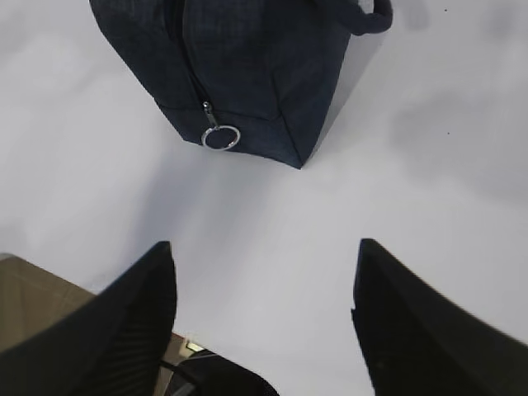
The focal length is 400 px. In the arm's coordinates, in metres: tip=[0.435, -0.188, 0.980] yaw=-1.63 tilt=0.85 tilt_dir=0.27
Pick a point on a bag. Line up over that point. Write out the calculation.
Bag: pixel (241, 73)
Going straight down, the gripper lands at: (353, 308)
Gap right in the picture ≈ -0.037 m
Gap up in the picture ≈ 0.127 m
Picture right, in the arm's axes = (cos(yaw), sin(yaw)) = (cos(-1.63), sin(-1.63)) = (-0.059, -0.998)
Picture up, in the arm's axes = (-sin(yaw), cos(yaw)) = (0.998, -0.059)
Move = gap right × picture right + gap up × picture up = -0.037 × (-0.059, -0.998) + 0.127 × (0.998, -0.059) = (0.129, 0.029) m
New position = tip + move = (0.435, -0.188) + (0.129, 0.029) = (0.564, -0.159) m
Distance to move = √(0.129² + 0.029²) = 0.132 m
Lined up already (within 0.02 m)? 0.132 ≥ 0.02, so no
